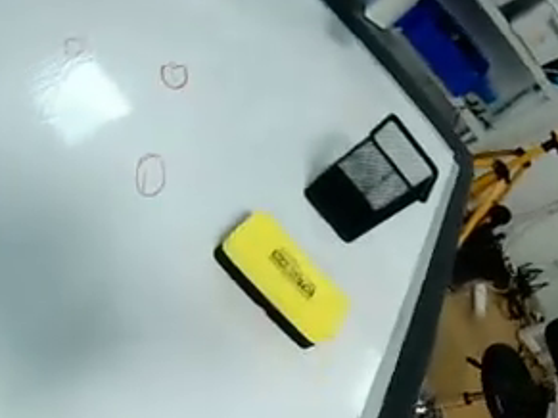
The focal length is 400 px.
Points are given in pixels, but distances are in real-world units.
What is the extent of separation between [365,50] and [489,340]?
6.441 feet

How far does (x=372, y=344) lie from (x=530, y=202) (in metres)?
2.508

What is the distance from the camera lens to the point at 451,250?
53.4 centimetres

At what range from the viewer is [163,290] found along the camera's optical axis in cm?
27.0

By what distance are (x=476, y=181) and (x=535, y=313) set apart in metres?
1.530

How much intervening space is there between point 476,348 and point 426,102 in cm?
165.4

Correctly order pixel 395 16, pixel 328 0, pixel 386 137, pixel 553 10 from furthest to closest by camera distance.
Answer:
pixel 553 10
pixel 328 0
pixel 395 16
pixel 386 137

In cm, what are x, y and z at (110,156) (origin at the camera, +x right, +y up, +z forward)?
(-13.3, 4.5, 29.6)

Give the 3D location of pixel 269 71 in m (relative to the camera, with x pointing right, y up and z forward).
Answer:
(-0.019, 0.165, 0.474)

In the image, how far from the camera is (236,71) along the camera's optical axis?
1.433ft

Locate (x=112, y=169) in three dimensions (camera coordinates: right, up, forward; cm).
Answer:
(-12.9, 3.4, 29.2)

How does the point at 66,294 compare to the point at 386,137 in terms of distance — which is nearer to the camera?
the point at 66,294

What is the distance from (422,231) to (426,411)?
1.190 m

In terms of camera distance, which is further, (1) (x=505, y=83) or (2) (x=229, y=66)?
(1) (x=505, y=83)

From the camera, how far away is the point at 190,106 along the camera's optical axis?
37.2 centimetres

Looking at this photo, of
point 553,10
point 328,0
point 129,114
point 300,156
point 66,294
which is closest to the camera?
point 66,294

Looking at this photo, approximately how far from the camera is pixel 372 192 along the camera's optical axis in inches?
14.17

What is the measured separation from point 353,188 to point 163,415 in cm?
25.1

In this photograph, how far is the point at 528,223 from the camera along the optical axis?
238.7 centimetres

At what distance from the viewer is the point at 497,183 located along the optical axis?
1.715 m

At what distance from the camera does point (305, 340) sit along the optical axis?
299 mm

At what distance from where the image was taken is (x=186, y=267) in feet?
0.951

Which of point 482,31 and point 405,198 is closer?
point 405,198
